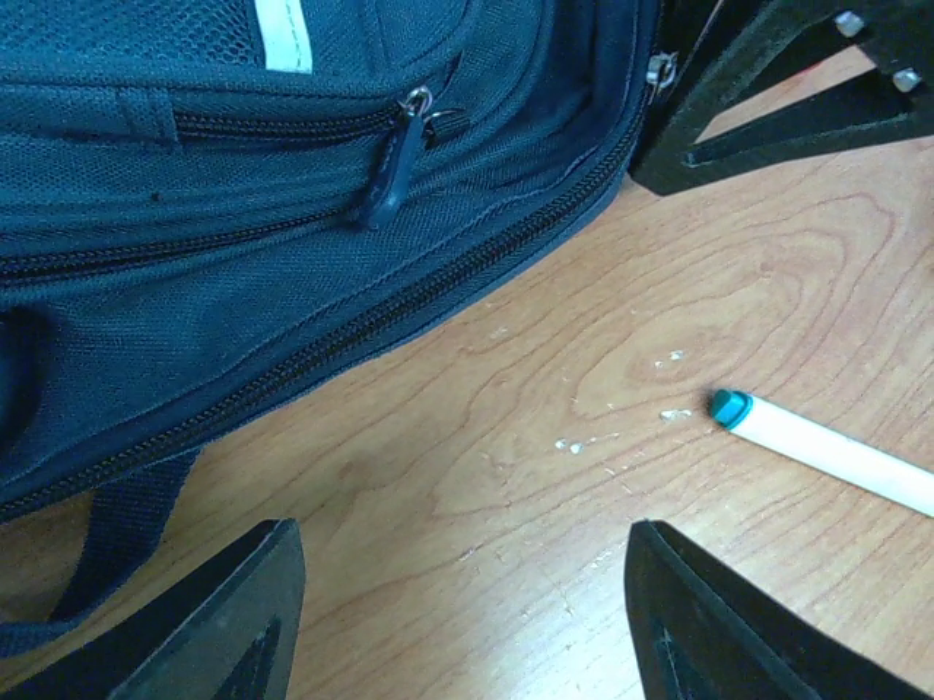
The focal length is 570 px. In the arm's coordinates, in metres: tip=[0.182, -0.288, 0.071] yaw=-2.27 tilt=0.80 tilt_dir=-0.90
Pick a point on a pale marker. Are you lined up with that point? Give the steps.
Pale marker: at (753, 419)
Spot straight below the gripper: (420, 557)
Gap right in the picture ≈ 0.098 m
Gap up in the picture ≈ 0.039 m
Picture right, in the arm's axes = (cos(yaw), sin(yaw)) = (cos(-2.27), sin(-2.27)) = (-0.644, -0.765)
Picture up, in the arm's axes = (-sin(yaw), cos(yaw)) = (0.765, -0.644)
Move = gap right × picture right + gap up × picture up = 0.098 × (-0.644, -0.765) + 0.039 × (0.765, -0.644) = (-0.033, -0.100) m
Goal = tip + move = (0.182, -0.288) + (-0.033, -0.100) = (0.149, -0.388) m
Length of the move = √((-0.033)² + (-0.100)²) = 0.105 m
Lined up (within 0.02 m)? 0.105 ≥ 0.02, so no
